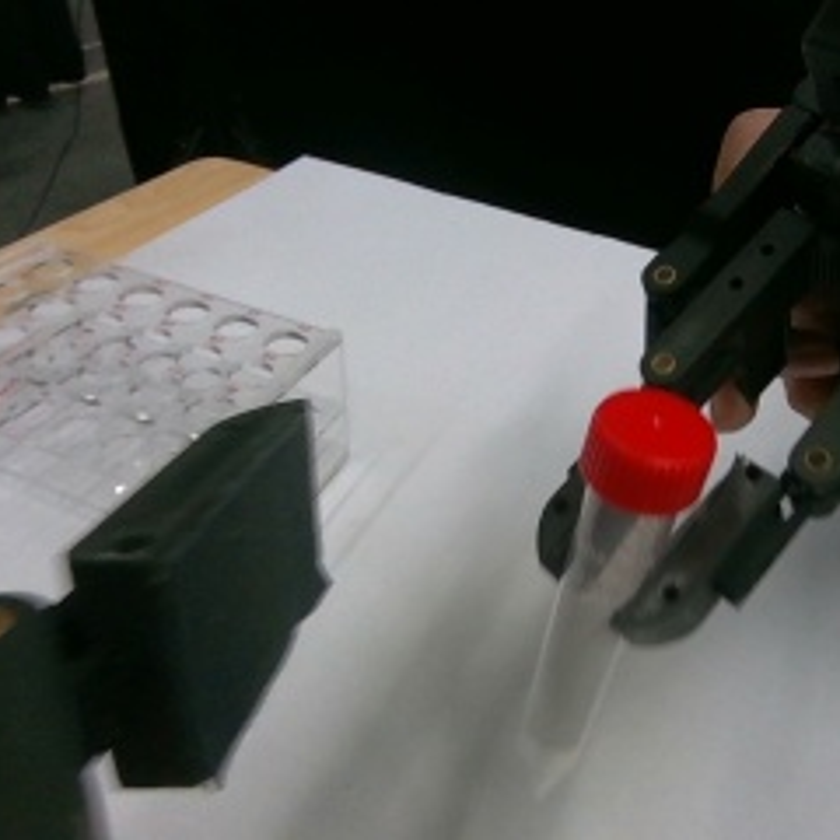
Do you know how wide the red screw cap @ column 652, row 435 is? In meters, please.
0.019 meters
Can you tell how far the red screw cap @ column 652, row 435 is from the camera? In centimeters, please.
11.9 centimeters
